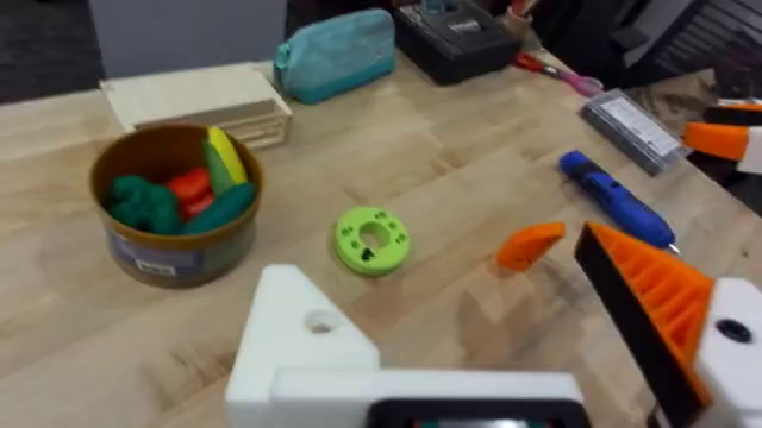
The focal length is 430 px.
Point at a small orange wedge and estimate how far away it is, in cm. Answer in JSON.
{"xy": [530, 245], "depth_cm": 51.4}
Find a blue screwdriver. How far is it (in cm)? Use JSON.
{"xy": [618, 201], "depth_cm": 65.8}
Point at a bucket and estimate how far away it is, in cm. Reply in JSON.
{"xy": [174, 214], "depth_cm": 38.0}
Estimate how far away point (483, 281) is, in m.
0.529
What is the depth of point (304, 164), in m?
0.561
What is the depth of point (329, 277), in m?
0.468
